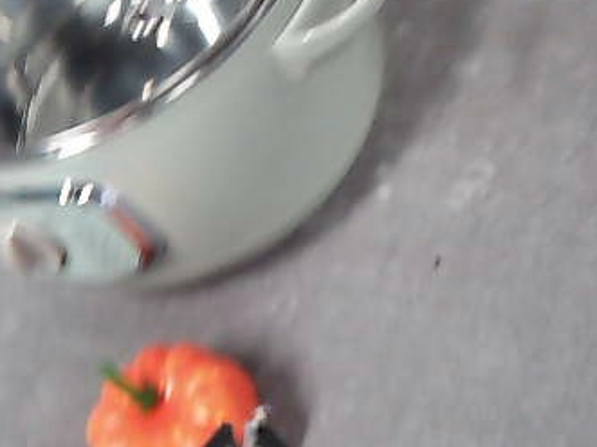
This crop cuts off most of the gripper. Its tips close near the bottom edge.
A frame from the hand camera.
<question>How far is the pumpkin at (165, 420) in front of your fingers, counting only the gripper's forward direction? Write numbers in words.</question>
<answer>twenty centimetres</answer>
<question>Sideways move to line up with the pumpkin at (165, 420), please. Write numbers in words.</question>
<answer>left by three centimetres</answer>
